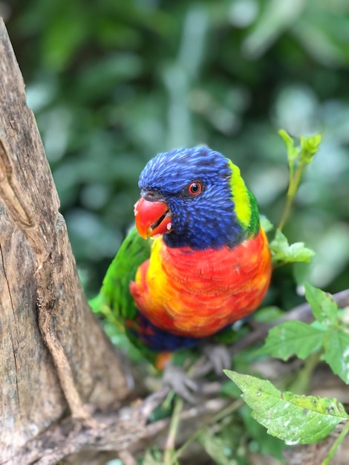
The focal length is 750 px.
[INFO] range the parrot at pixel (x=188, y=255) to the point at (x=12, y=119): 110 millimetres
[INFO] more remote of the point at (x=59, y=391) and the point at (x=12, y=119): The point at (x=59, y=391)
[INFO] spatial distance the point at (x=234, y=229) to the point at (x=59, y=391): 120 millimetres
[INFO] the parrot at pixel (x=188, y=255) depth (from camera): 358 millimetres
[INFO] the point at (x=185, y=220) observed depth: 348 millimetres
